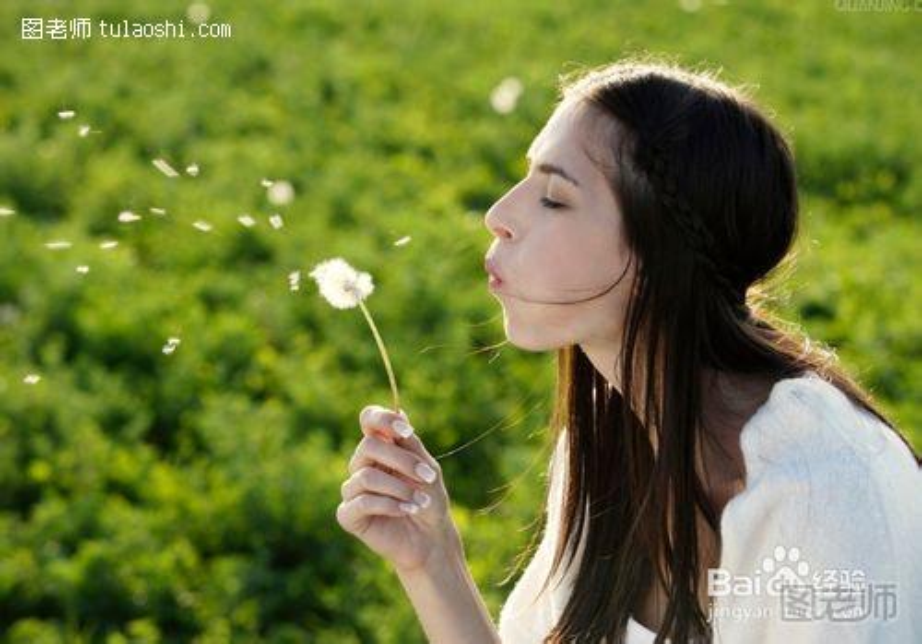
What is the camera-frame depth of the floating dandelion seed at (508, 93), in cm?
827.0
